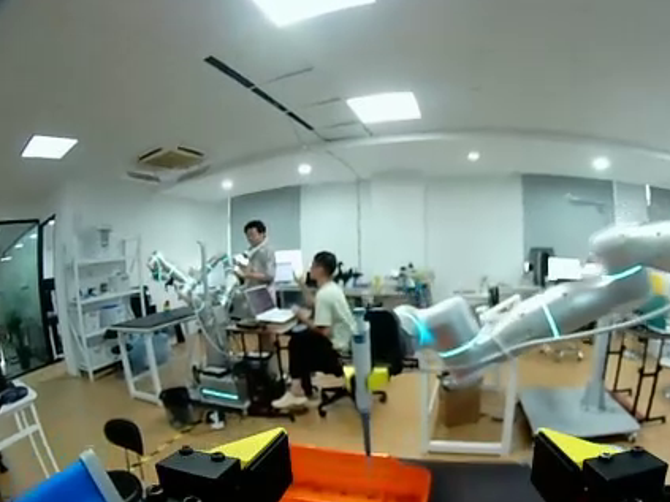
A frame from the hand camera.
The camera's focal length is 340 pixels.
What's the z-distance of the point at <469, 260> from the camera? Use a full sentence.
The point at <469, 260> has a depth from the camera of 4.95 metres.
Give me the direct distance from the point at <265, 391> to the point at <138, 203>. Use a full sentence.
distance from the point at <265, 391> to the point at <138, 203> is roughly 3.76 metres
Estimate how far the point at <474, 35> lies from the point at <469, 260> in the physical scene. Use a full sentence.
The point at <469, 260> and the point at <474, 35> are 3.81 metres apart.
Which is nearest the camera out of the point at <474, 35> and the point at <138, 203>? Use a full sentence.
Of the point at <138, 203> and the point at <474, 35>, the one nearer the lens is the point at <474, 35>.
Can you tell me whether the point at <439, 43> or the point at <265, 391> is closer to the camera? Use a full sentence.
Of the point at <265, 391> and the point at <439, 43>, the one nearer the lens is the point at <439, 43>.
